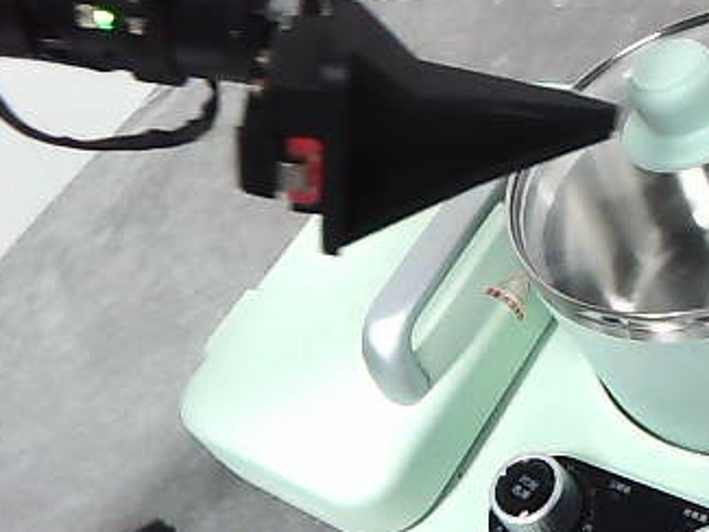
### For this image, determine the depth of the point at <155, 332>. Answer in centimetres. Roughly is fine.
It's roughly 73 centimetres from the lens.

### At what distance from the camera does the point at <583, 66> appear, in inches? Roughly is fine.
Approximately 26 inches.

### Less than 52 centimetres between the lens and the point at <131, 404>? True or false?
False

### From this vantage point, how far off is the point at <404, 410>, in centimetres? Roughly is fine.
Somewhere near 43 centimetres.

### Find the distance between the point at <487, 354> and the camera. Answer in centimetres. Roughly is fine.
The depth is 44 centimetres.

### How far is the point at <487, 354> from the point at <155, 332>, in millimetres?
Estimated: 359 millimetres.

